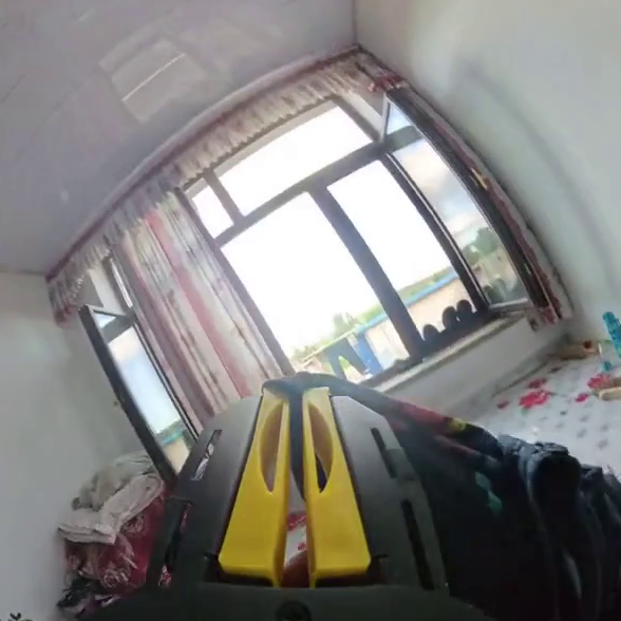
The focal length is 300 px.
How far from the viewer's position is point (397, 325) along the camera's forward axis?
2.23 meters

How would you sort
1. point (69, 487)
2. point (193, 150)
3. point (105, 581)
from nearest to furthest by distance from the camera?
point (105, 581)
point (69, 487)
point (193, 150)

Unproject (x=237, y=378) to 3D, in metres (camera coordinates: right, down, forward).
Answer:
(-0.539, 0.487, 2.094)

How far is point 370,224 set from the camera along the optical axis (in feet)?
7.63

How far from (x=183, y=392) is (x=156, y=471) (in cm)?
65.0

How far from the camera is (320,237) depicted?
233.5cm

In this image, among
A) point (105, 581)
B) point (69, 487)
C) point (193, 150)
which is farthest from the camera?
point (193, 150)

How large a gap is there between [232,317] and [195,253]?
1.960 feet

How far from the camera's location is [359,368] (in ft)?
7.34

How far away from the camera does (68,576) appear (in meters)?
0.88

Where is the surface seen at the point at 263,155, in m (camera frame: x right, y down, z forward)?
(-0.367, -1.352, 2.449)

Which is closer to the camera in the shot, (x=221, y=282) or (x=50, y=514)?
(x=50, y=514)

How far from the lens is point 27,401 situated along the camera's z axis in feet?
4.71

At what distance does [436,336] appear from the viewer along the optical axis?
2.19m

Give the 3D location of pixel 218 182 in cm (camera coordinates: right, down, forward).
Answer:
(-75.5, -113.8, 244.1)

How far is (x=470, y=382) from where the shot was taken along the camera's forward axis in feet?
6.08

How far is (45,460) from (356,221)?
2.87 metres

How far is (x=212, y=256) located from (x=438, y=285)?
5.720ft

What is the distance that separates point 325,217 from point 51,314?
255.0 centimetres

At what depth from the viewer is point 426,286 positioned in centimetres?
226.7

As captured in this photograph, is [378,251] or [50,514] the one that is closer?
[50,514]

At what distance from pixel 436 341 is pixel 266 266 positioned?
55.98 inches

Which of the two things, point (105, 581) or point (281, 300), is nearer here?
point (105, 581)
